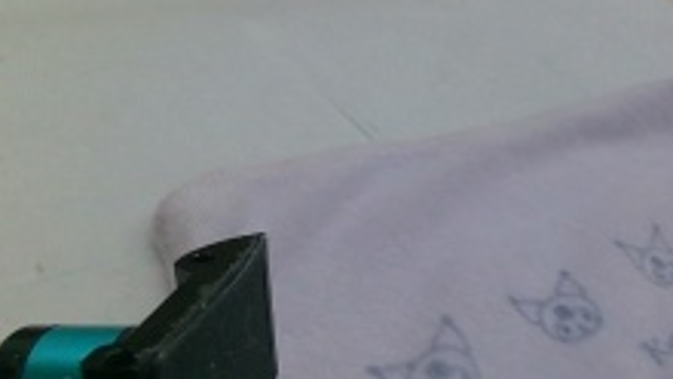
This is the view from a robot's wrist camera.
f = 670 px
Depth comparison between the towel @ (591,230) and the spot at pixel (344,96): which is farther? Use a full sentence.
Of the towel @ (591,230) and the spot at pixel (344,96), the one with the larger depth is the spot at pixel (344,96).
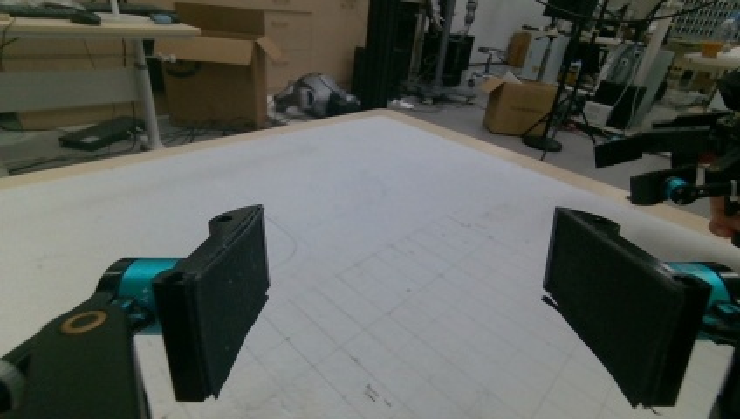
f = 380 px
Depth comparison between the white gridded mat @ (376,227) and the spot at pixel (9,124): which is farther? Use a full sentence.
Of the white gridded mat @ (376,227) and the spot at pixel (9,124), the one with the larger depth is the spot at pixel (9,124).
